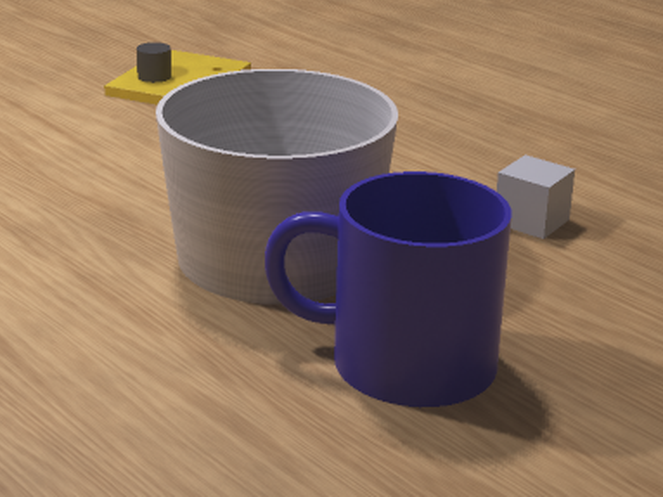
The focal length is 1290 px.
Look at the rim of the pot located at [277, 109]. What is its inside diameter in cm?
around 12.4 centimetres
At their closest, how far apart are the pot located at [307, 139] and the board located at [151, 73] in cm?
around 16.9 centimetres
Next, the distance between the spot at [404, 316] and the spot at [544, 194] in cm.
around 19.8 centimetres
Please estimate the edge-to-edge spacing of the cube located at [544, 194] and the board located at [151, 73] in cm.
around 25.7 centimetres
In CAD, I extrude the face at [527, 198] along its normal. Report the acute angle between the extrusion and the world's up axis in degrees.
around 90°
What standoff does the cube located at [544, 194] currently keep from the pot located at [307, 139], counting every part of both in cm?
around 7.8 centimetres
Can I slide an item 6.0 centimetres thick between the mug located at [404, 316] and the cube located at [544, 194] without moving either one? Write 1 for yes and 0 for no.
1
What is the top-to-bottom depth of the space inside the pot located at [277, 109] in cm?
around 8.3 centimetres
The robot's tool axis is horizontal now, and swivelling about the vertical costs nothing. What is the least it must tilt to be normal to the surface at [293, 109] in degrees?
around 6°
